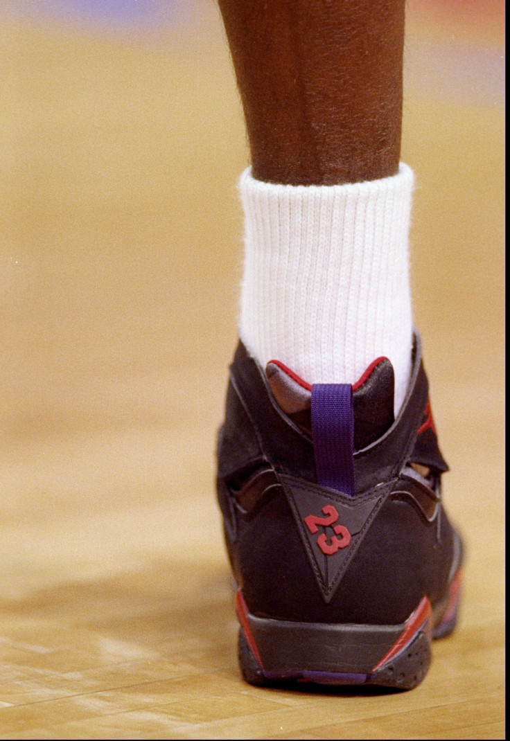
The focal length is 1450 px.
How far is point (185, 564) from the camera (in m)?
0.810
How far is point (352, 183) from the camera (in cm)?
64.5
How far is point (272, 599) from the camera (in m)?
0.642
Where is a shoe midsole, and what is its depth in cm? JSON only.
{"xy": [327, 642], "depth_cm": 63.1}
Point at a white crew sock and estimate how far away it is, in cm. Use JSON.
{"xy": [328, 277], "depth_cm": 65.6}
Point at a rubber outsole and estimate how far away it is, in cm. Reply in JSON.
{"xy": [343, 648], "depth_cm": 63.0}
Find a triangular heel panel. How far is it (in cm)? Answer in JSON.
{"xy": [330, 528], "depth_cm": 63.8}
